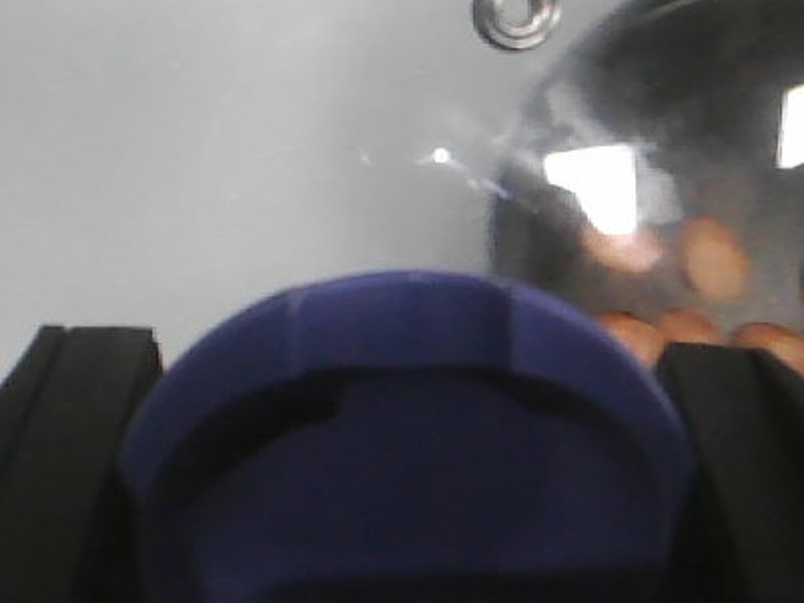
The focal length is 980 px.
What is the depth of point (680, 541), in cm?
9.4
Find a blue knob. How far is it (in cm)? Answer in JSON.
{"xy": [410, 481], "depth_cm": 9.0}
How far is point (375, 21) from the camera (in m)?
0.30
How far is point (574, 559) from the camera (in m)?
0.09
